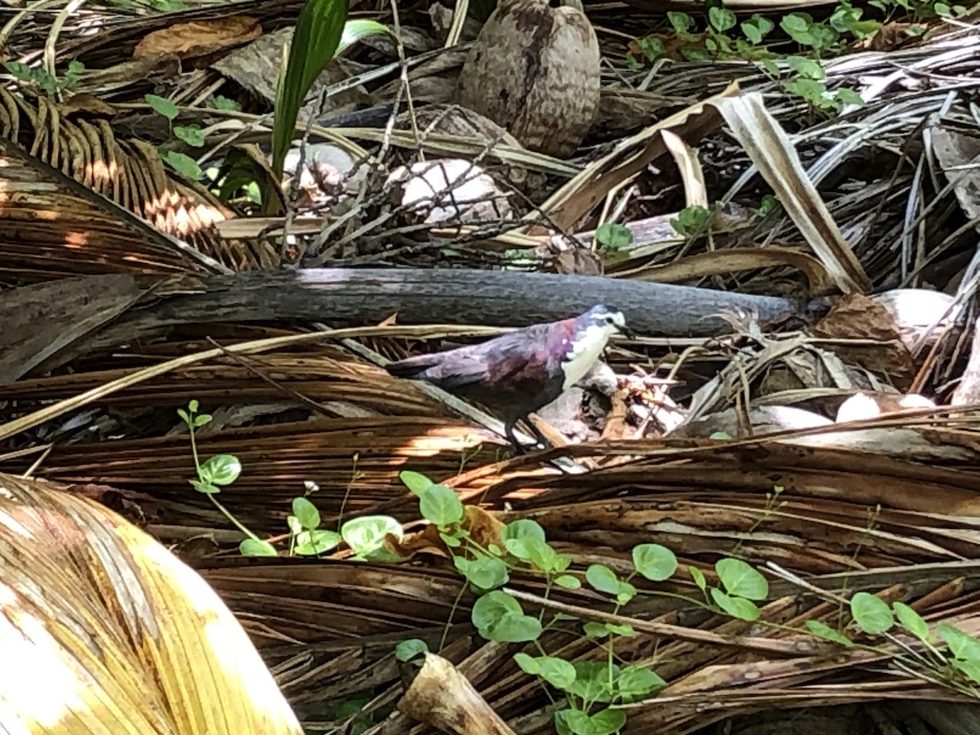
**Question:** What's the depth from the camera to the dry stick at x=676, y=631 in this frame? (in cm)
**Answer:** 131.6 cm, roughly.

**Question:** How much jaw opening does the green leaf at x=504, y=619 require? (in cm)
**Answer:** I'd estimate 3.8 cm.

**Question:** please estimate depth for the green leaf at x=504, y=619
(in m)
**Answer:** Around 1.321 m.

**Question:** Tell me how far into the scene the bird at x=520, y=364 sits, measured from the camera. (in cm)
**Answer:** I'd say 174.5 cm.

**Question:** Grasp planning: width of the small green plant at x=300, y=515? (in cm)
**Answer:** The small green plant at x=300, y=515: about 12.1 cm.

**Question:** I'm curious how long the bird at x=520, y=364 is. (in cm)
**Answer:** About 26.7 cm.

